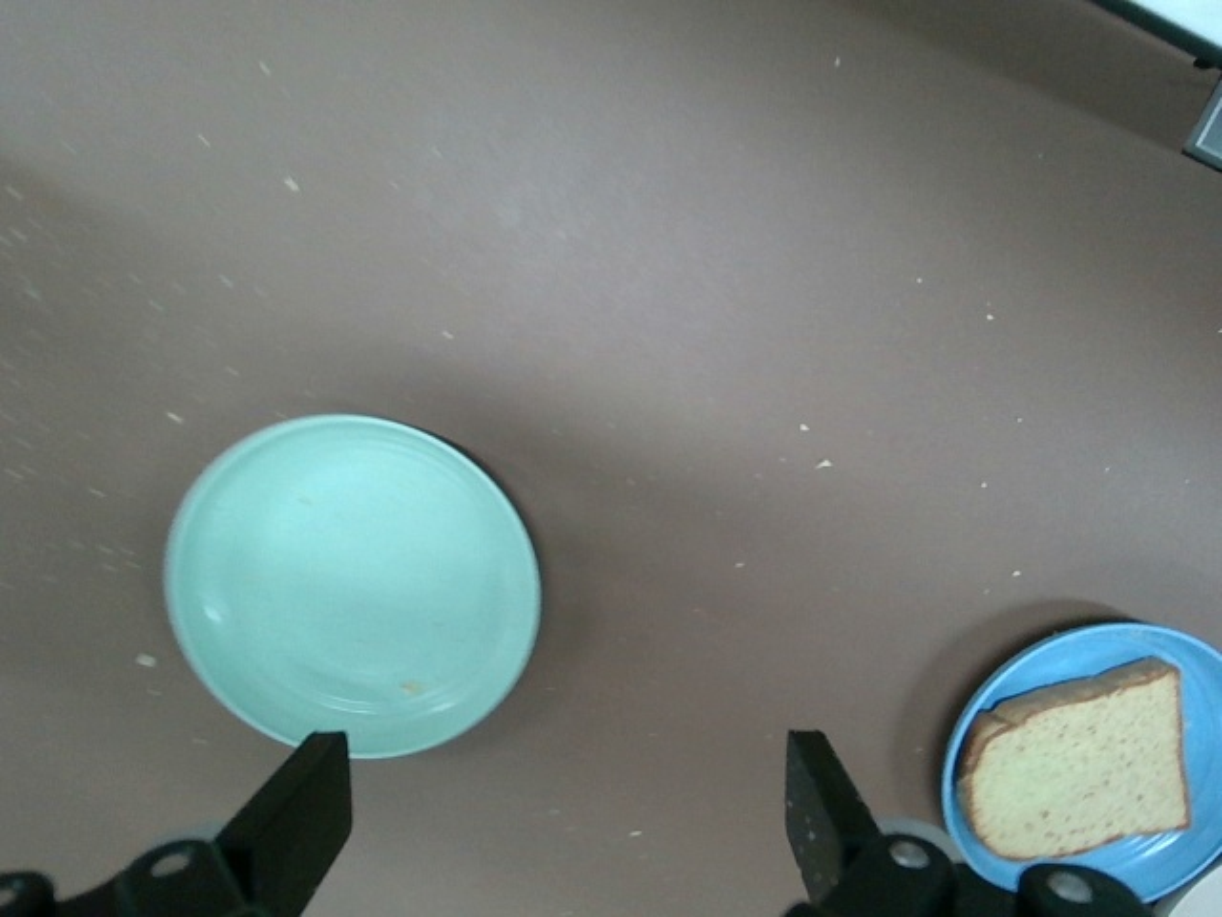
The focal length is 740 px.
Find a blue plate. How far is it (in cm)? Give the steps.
Location: (354, 572)
Endpoints: (169, 549), (537, 620)
Size in pixels = √((537 − 169)² + (620 − 549)²) = 375 px
Real size ≈ 20.0 cm
Depth = focal length × real size / size in pixels = 740 × 20.0 / 375 = 39.5 cm
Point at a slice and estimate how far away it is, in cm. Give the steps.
Location: (1072, 768)
Endpoints: (959, 792), (1180, 739)
Size in pixels = √((1180 − 959)² + (792 − 739)²) = 227 px
Real size ≈ 13.8 cm
Depth = focal length × real size / size in pixels = 740 × 13.8 / 227 = 45.0 cm
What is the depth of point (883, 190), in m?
0.39
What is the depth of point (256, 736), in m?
0.44
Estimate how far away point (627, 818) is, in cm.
46.5
